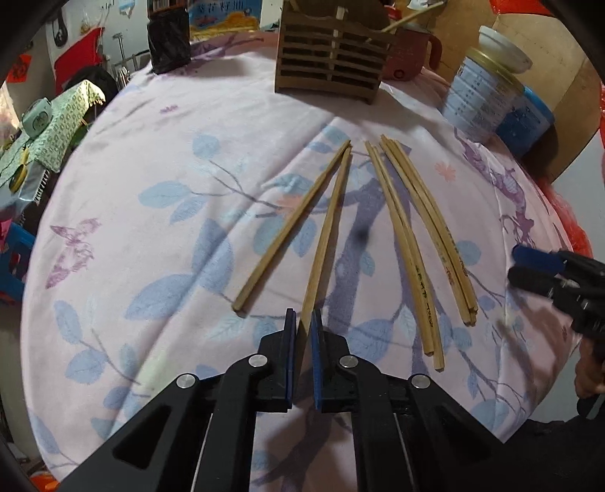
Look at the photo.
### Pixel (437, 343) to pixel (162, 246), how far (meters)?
0.203 m

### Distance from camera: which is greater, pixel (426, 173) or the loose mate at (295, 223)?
Pixel (426, 173)

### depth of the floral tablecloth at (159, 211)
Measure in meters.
0.149 m

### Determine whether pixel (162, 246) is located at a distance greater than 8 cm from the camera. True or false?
True

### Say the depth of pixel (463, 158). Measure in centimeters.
26.3 cm

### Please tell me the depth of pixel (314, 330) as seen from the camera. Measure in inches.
4.1 in

